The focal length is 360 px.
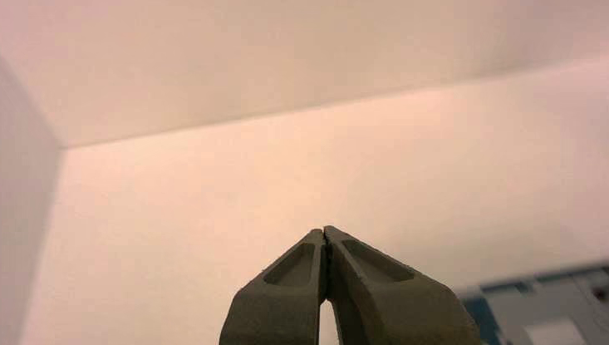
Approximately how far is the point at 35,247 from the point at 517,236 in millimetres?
665

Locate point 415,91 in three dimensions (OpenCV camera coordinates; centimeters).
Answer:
(20.5, -14.9, 66.9)

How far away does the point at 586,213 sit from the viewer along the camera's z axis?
50.9 centimetres

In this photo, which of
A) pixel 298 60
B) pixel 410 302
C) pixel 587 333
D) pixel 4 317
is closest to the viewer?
pixel 410 302

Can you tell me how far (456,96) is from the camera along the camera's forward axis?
0.660 meters

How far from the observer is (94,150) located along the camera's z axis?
0.600 metres

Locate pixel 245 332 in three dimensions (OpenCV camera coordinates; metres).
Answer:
(-0.012, 0.031, 0.070)

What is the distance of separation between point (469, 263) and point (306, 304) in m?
0.454

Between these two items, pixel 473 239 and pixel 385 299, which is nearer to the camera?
pixel 385 299

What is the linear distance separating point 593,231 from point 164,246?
589 mm

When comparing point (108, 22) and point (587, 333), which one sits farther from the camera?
point (108, 22)

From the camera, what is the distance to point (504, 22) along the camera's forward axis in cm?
61.6

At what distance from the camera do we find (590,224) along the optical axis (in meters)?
0.498

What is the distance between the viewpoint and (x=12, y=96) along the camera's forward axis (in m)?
0.508

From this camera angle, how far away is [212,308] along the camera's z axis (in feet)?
1.443

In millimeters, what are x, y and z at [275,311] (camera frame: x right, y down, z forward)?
(-6, 29, 75)

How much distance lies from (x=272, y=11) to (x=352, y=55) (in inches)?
6.06

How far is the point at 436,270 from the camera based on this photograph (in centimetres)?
46.4

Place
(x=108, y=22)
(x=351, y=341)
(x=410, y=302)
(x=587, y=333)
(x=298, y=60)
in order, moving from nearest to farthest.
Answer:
(x=410, y=302), (x=351, y=341), (x=587, y=333), (x=108, y=22), (x=298, y=60)

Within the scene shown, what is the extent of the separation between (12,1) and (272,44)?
1.075 ft

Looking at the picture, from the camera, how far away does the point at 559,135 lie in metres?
0.600

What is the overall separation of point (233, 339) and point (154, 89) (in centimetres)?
56.2
